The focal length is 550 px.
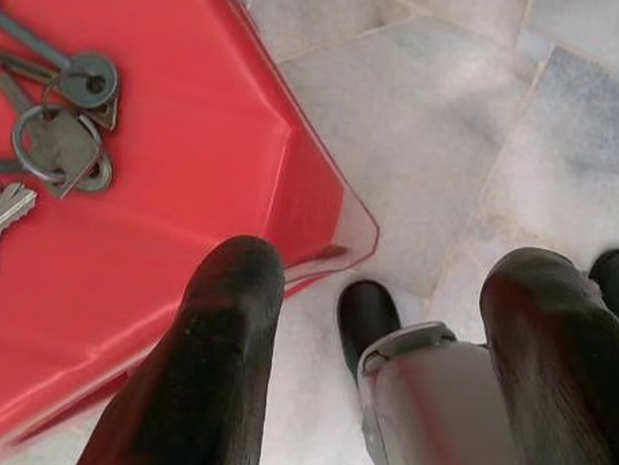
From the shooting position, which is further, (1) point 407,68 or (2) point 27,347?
(1) point 407,68

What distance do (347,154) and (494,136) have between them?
17.1cm

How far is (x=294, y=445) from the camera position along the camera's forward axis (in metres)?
0.63

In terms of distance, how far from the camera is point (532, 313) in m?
0.08

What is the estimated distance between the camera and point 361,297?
60.8 centimetres

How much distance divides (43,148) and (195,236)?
0.06 m

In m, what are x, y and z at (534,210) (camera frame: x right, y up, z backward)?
(0.263, 0.025, -0.623)

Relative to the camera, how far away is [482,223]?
0.63 meters

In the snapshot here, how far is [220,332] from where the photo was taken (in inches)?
2.78

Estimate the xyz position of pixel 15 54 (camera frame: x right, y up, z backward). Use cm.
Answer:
(-10.5, 6.3, -20.5)

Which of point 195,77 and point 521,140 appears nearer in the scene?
point 195,77

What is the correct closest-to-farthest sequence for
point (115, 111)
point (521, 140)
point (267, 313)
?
point (267, 313)
point (115, 111)
point (521, 140)

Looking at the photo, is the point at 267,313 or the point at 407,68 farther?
the point at 407,68

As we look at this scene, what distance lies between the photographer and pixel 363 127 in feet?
2.08

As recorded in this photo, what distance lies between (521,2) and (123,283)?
23.52 inches

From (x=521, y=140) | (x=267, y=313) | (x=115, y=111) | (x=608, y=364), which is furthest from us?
(x=521, y=140)

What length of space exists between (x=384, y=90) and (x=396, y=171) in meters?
0.09

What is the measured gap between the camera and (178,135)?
0.20 metres

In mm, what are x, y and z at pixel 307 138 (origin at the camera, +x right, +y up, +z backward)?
(0, 36, -214)

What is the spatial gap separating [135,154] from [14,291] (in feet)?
0.22

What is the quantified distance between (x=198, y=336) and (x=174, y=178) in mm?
139

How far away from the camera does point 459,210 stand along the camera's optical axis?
0.63 metres

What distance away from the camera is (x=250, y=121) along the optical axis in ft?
0.66
